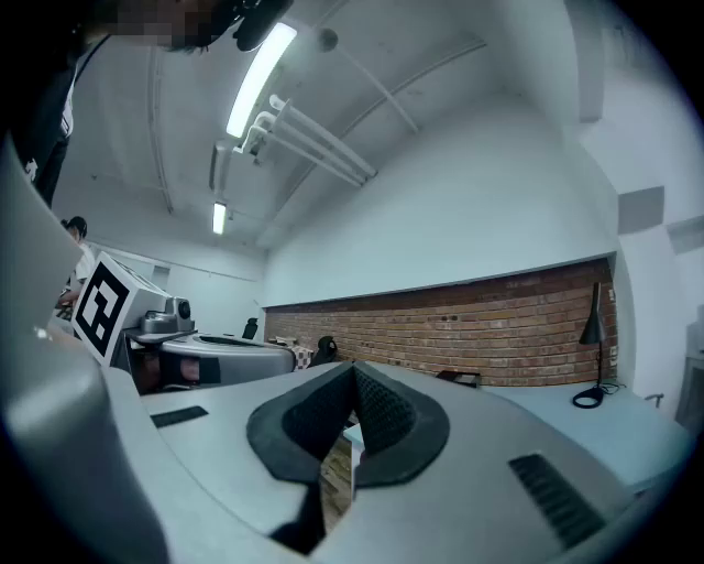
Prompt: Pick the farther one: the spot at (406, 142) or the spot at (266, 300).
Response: spot at (266, 300)

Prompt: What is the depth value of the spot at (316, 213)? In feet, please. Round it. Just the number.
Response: 9

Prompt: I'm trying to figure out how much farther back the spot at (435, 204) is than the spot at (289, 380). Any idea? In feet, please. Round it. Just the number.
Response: 3

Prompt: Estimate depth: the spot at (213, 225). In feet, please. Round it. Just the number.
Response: 9

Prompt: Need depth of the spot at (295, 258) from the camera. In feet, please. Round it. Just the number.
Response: 9

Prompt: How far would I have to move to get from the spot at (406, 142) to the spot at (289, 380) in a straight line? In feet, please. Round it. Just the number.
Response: 7

